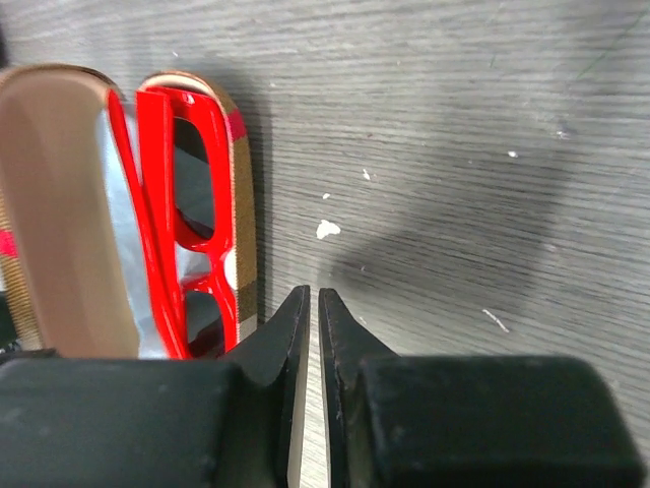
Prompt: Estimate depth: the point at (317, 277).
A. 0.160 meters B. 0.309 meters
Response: A. 0.160 meters

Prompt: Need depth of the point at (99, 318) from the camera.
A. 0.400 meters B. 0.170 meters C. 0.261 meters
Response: B. 0.170 meters

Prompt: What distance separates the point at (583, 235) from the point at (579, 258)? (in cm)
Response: 0.7 centimeters

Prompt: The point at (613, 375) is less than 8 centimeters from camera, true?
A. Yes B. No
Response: B. No

